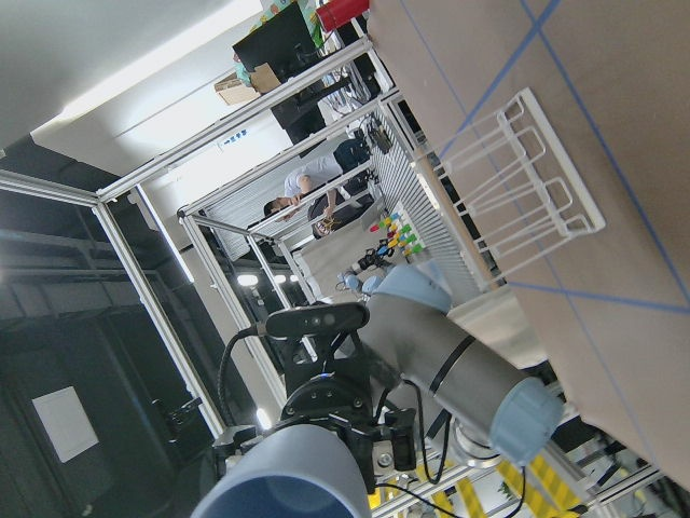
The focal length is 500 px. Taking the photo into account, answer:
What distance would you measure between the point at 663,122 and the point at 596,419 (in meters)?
1.016

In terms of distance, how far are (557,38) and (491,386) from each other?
416mm

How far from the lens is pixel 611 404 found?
1098 mm

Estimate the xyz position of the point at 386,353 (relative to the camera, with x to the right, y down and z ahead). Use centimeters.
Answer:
(4.1, 9.5, 49.3)

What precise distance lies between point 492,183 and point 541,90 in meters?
0.414

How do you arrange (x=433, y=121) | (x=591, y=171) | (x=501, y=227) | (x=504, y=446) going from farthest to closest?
(x=433, y=121), (x=501, y=227), (x=591, y=171), (x=504, y=446)

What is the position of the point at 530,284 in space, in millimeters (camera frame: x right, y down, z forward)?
(448, 65, 1201)

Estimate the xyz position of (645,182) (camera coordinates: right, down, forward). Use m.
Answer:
(0.347, -0.086, 0.575)

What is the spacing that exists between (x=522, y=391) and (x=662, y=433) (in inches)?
25.59

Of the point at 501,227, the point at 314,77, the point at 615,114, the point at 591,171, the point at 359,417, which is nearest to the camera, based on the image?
the point at 359,417

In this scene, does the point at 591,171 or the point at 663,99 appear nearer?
the point at 663,99

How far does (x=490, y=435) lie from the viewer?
46.2cm

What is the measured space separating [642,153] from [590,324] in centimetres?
51.1

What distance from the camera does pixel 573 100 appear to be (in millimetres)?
628

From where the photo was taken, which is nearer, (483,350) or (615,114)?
(483,350)

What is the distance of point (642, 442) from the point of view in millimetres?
1034

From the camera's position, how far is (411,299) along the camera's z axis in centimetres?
50.2

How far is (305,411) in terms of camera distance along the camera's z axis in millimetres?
379

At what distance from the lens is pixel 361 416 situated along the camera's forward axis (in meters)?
0.376

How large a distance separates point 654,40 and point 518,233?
663 mm

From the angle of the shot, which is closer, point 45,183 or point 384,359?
point 384,359

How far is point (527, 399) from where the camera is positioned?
452mm

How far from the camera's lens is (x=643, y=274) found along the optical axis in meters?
0.687
